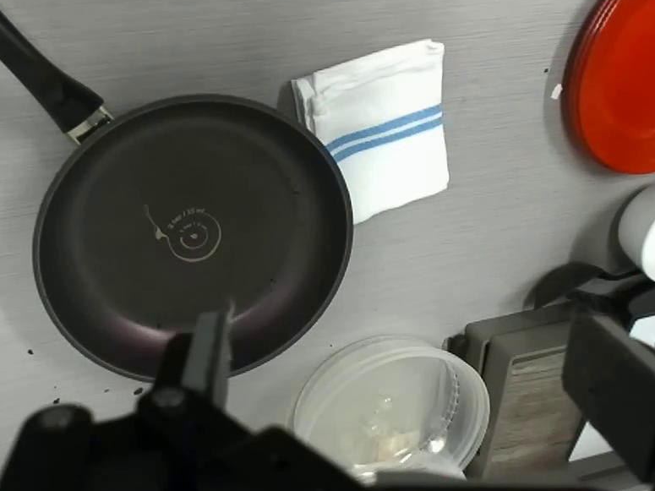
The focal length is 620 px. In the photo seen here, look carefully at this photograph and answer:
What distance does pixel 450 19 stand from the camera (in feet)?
2.053

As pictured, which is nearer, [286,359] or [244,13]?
[244,13]

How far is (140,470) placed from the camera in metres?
0.106

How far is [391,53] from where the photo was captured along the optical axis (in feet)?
1.988

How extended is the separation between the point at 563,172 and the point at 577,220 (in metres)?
0.075

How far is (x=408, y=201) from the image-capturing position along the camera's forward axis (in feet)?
2.230

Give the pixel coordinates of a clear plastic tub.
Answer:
[386,404]

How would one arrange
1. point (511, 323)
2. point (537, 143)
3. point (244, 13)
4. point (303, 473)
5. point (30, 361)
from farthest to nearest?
point (511, 323)
point (537, 143)
point (30, 361)
point (244, 13)
point (303, 473)

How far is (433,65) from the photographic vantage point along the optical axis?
2.031ft

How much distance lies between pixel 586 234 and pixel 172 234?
1.707 feet

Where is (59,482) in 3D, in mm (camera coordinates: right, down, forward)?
(-39, 34, 86)

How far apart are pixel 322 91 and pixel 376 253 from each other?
0.210 m

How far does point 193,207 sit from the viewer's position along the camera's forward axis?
2.016ft

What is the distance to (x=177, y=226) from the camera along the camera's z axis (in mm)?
619

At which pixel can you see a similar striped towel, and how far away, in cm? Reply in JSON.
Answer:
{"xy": [386, 138], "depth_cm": 63.5}

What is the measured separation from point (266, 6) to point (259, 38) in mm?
28

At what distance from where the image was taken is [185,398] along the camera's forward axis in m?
0.111

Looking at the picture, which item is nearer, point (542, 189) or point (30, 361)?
point (30, 361)

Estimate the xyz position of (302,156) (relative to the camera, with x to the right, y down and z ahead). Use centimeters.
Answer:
(-2.4, -8.4, 58.9)
